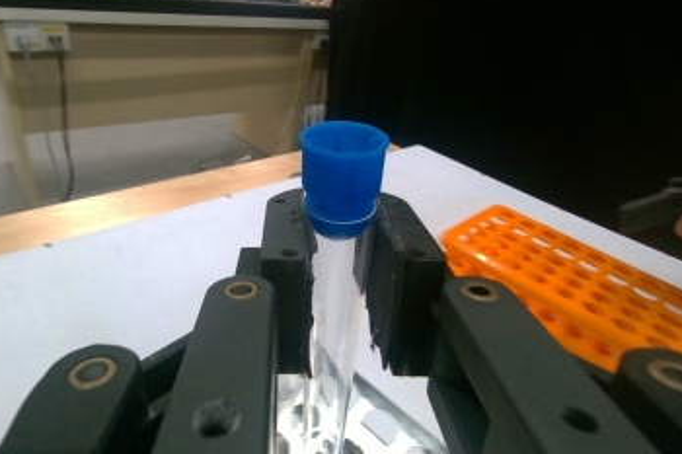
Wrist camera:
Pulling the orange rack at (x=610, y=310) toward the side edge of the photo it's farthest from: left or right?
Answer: Left
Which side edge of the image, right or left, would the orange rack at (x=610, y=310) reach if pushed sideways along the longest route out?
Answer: Left
